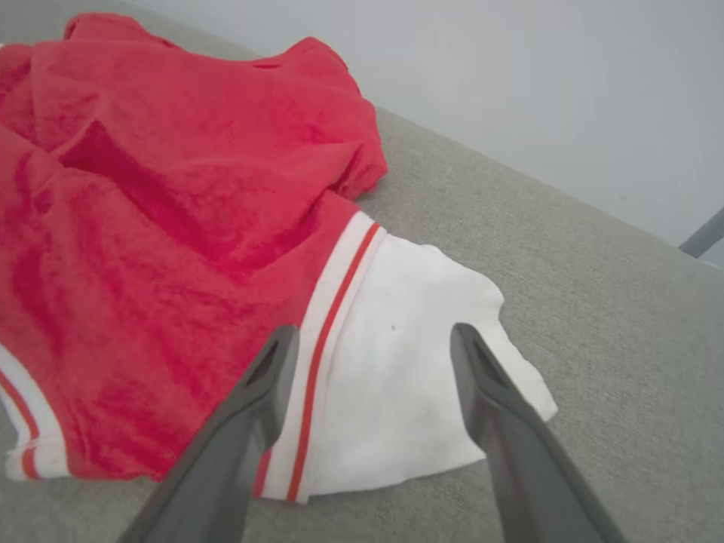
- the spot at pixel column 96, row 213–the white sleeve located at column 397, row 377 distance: 15.6 cm
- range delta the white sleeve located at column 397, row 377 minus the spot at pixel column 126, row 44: -6.5 cm
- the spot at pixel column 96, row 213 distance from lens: 16.8 cm
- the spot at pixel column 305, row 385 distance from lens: 14.9 cm
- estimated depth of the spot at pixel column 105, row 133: 18.4 cm
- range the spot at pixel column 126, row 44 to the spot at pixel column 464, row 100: 34.6 cm
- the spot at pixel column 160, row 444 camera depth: 13.2 cm
